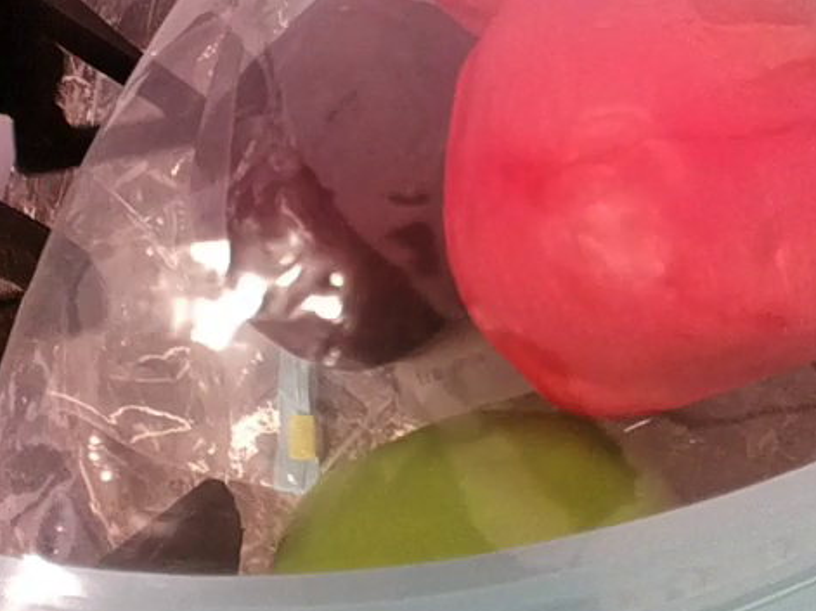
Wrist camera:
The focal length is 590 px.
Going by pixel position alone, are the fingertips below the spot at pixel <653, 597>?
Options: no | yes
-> no
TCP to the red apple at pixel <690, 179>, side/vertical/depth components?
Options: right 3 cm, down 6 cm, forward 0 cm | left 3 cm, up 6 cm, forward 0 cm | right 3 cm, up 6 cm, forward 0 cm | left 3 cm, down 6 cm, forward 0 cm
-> right 3 cm, up 6 cm, forward 0 cm
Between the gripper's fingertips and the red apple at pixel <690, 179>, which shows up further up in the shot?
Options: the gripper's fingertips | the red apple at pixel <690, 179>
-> the red apple at pixel <690, 179>
